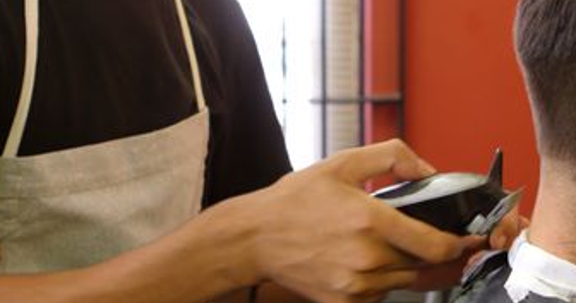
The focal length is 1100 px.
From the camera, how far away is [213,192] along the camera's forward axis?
1.56 metres

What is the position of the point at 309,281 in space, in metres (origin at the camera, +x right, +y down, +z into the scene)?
(0.02, 0.12, 1.01)

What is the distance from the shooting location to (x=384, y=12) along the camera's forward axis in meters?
3.36

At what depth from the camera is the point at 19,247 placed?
48.8 inches

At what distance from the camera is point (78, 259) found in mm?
1280

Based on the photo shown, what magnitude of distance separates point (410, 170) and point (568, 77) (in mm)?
196

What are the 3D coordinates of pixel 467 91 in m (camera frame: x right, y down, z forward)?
(0.56, -0.19, 3.41)

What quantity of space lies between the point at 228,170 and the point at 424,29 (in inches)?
76.6

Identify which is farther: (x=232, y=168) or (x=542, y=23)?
(x=232, y=168)

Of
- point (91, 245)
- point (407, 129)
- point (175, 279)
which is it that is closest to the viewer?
point (175, 279)

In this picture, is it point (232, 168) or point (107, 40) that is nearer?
point (107, 40)

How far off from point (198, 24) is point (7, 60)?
1.11 feet

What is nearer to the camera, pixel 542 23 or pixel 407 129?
pixel 542 23

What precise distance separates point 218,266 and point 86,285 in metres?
0.13

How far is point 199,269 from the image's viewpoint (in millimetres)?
1050

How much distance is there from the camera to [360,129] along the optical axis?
3.48m

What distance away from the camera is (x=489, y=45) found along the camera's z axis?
3378mm

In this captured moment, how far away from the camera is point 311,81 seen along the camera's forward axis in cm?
343

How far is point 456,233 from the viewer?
41.7 inches

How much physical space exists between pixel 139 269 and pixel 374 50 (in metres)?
2.39

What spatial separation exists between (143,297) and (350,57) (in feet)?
7.89

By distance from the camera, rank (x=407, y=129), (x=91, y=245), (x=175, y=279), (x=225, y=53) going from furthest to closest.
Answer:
(x=407, y=129)
(x=225, y=53)
(x=91, y=245)
(x=175, y=279)

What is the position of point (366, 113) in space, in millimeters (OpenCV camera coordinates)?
(245, -118, 3451)
